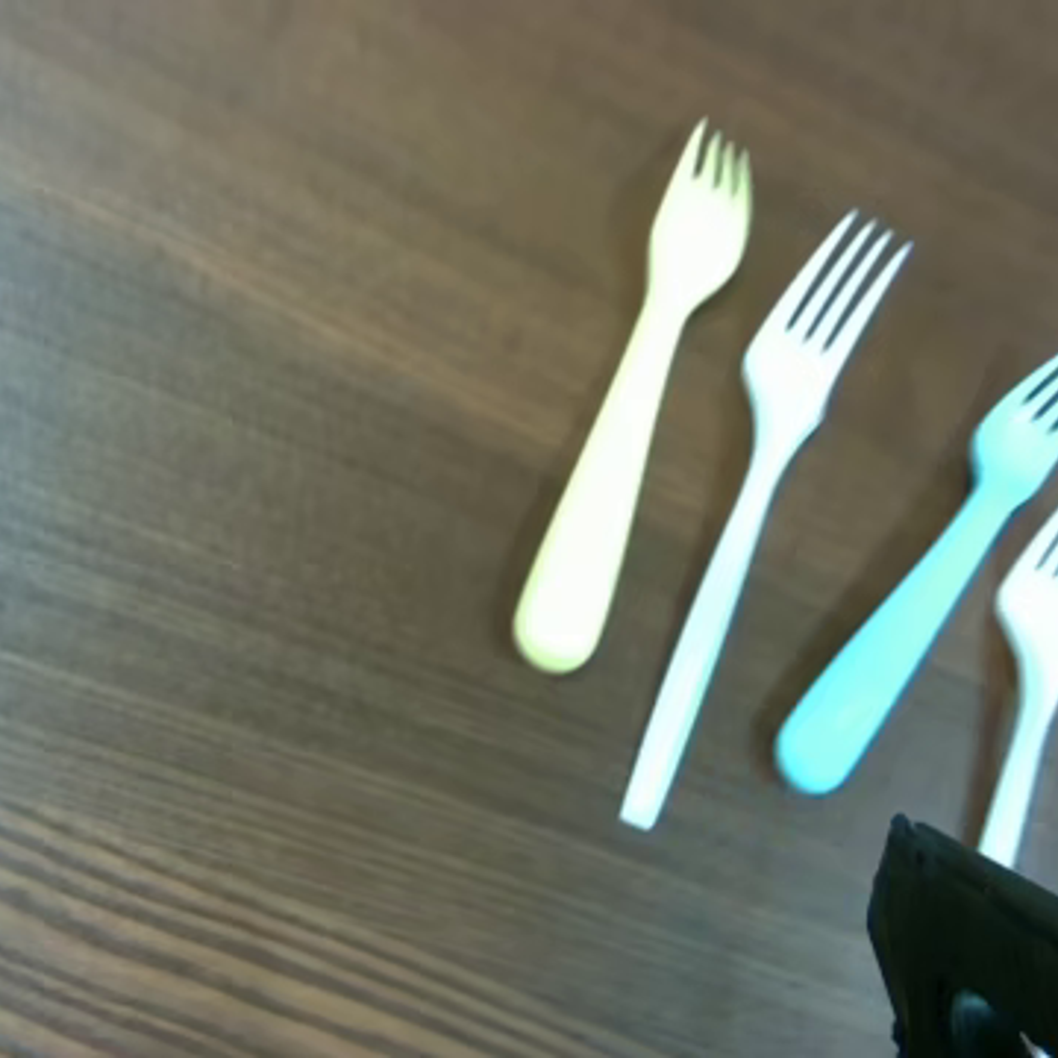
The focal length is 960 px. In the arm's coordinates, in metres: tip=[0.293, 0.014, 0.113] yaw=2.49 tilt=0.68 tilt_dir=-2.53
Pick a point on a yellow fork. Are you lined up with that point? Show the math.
Yellow fork: pixel (624, 412)
Where the gripper would land, going straight down: (282, 776)
Offset right in the picture ≈ 0.084 m
Offset up in the picture ≈ 0.091 m
Picture right, in the arm's axes = (cos(yaw), sin(yaw)) = (cos(2.49), sin(2.49)) = (-0.795, 0.606)
Picture up, in the arm's axes = (-sin(yaw), cos(yaw)) = (-0.606, -0.795)
Move = offset right × picture right + offset up × picture up = 0.084 × (-0.795, 0.606) + 0.091 × (-0.606, -0.795) = (-0.122, -0.021) m
New position = tip + move = (0.293, 0.014) + (-0.122, -0.021) = (0.171, -0.007) m
Distance to move = √((-0.122)² + (-0.021)²) = 0.124 m
Lined up (within 0.02 m)? 0.124 ≥ 0.02, so no
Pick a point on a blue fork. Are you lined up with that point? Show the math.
Blue fork: pixel (936, 589)
Where the gripper would land, going straight down: (282, 776)
Offset right in the picture ≈ 0.176 m
Offset up in the picture ≈ 0.050 m
Picture right, in the arm's axes = (cos(yaw), sin(yaw)) = (cos(2.49), sin(2.49)) = (-0.795, 0.606)
Picture up, in the arm's axes = (-sin(yaw), cos(yaw)) = (-0.606, -0.795)
Move = offset right × picture right + offset up × picture up = 0.176 × (-0.795, 0.606) + 0.050 × (-0.606, -0.795) = (-0.170, 0.067) m
New position = tip + move = (0.293, 0.014) + (-0.170, 0.067) = (0.123, 0.081) m
Distance to move = √((-0.170)² + 0.067²) = 0.183 m
Lined up (within 0.02 m)? 0.183 ≥ 0.02, so no
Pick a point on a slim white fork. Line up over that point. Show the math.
Slim white fork: pixel (756, 498)
Where the gripper would land, going straight down: (282, 776)
Offset right in the picture ≈ 0.123 m
Offset up in the picture ≈ 0.073 m
Picture right, in the arm's axes = (cos(yaw), sin(yaw)) = (cos(2.49), sin(2.49)) = (-0.795, 0.606)
Picture up, in the arm's axes = (-sin(yaw), cos(yaw)) = (-0.606, -0.795)
Move = offset right × picture right + offset up × picture up = 0.123 × (-0.795, 0.606) + 0.073 × (-0.606, -0.795) = (-0.142, 0.017) m
New position = tip + move = (0.293, 0.014) + (-0.142, 0.017) = (0.151, 0.031) m
Distance to move = √((-0.142)² + 0.017²) = 0.143 m
Lined up already (within 0.02 m)? 0.143 ≥ 0.02, so no
